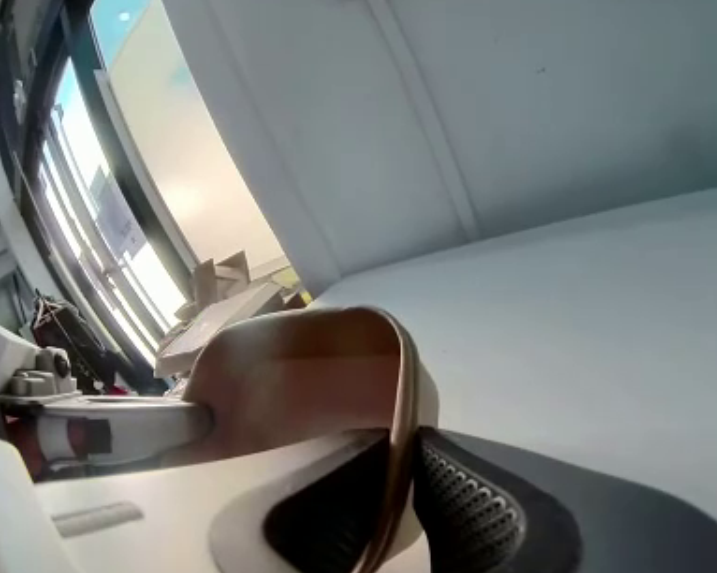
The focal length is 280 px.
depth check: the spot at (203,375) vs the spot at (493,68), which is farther The spot at (493,68).
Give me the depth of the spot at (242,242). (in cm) Approximately 113.9 cm.
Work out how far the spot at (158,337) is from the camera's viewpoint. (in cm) Approximately 189.6 cm.
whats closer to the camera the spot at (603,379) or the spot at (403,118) The spot at (603,379).
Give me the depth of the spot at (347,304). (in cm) Approximately 45.0 cm.
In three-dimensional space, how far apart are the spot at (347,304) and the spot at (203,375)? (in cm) Approximately 28.6 cm.
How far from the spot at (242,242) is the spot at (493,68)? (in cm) Approximately 106.1 cm.
